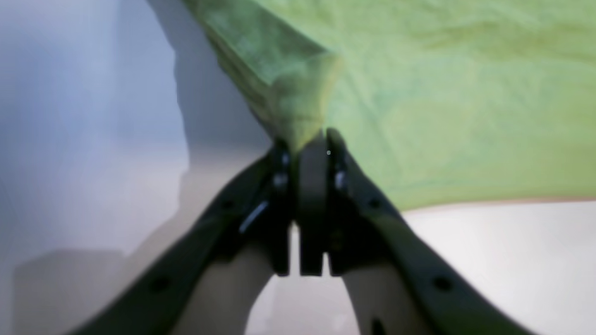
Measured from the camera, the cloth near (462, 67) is 205 millimetres away.
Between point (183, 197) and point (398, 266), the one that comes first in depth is point (398, 266).
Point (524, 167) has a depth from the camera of 207 millimetres.
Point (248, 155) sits 191 millimetres from the camera.
